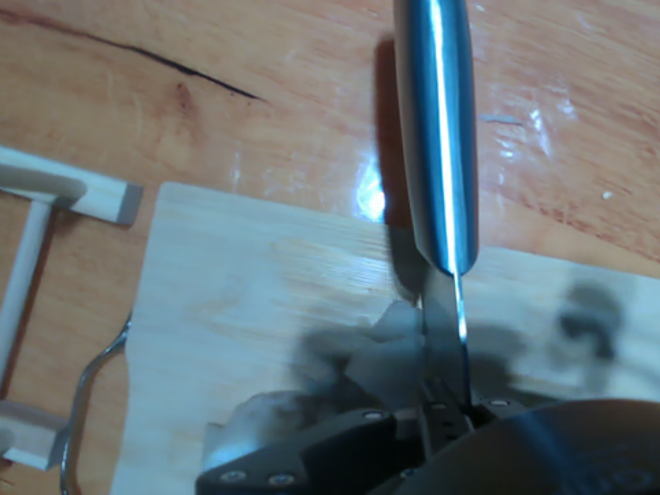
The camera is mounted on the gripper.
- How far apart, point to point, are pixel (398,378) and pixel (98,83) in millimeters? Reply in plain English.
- Roughly 200 millimeters in a straight line.
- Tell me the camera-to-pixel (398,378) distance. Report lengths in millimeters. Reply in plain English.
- Approximately 271 millimeters.
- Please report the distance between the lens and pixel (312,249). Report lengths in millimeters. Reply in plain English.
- Roughly 278 millimeters.
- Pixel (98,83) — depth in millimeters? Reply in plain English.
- It's 304 millimeters away.
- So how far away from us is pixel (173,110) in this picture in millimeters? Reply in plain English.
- Estimated at 301 millimeters.
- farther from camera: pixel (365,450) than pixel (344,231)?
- Nope
